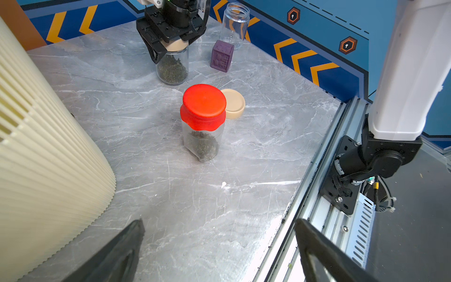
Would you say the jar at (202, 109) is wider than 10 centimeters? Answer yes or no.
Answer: no
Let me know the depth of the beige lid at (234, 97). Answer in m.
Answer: I'd estimate 0.41 meters.
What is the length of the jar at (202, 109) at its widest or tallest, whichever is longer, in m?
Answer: 0.14 meters or so.
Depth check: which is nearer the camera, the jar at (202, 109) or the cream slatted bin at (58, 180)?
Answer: The closer one is the cream slatted bin.
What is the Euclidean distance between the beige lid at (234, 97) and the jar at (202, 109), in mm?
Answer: Around 208 millimeters, point to point.
